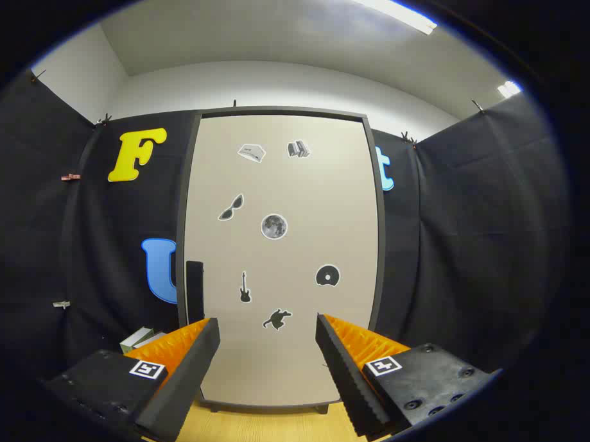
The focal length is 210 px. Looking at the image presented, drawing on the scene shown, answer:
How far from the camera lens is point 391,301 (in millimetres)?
997

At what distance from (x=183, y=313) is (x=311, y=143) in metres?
0.463

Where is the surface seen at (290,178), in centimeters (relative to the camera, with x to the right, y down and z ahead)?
(-0.7, -9.1, 38.7)

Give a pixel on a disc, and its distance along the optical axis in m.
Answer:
[327, 275], 0.363 m

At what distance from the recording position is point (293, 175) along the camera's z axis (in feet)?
1.275

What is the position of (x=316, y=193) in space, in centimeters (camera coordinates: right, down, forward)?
(4.1, -5.9, 38.6)

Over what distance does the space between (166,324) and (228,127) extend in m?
0.945

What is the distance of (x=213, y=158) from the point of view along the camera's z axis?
38.1 cm

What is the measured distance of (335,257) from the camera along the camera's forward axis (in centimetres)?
37.0

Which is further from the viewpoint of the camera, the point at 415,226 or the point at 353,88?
the point at 353,88

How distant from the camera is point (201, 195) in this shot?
1.198 feet

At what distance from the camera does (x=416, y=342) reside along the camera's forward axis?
30.90 inches

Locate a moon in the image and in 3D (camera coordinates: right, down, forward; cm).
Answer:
(274,226), at (-3.6, 1.0, 36.9)

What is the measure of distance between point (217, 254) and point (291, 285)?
0.147 metres

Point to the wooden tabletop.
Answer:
[262,429]

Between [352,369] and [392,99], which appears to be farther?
[392,99]

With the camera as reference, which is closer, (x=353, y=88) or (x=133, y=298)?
(x=133, y=298)

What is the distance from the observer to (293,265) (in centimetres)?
36.0

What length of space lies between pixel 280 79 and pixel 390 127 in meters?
0.830

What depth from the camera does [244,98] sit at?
1047 millimetres

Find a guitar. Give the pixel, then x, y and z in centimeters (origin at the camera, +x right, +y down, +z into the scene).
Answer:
[244, 291], at (-8.6, 14.3, 34.4)
